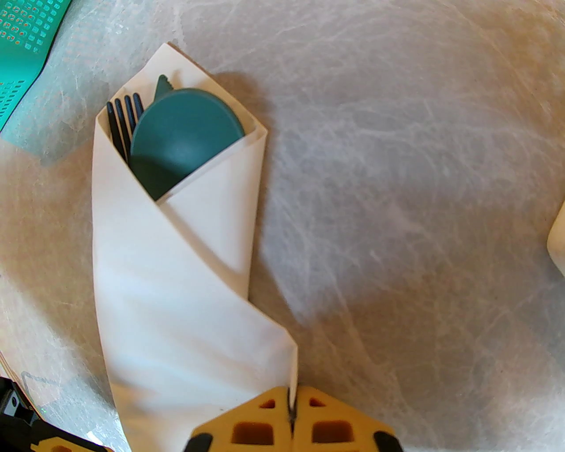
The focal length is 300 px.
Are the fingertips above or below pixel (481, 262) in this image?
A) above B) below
B
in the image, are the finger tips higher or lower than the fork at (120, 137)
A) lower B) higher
A
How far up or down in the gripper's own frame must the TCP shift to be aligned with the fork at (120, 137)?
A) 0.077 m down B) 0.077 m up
B
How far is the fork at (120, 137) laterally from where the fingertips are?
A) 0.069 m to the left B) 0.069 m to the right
A
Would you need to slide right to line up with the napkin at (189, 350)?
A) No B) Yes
A
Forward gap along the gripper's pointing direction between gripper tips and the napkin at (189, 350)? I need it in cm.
1.0 cm
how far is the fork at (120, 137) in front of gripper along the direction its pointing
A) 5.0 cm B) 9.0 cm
A
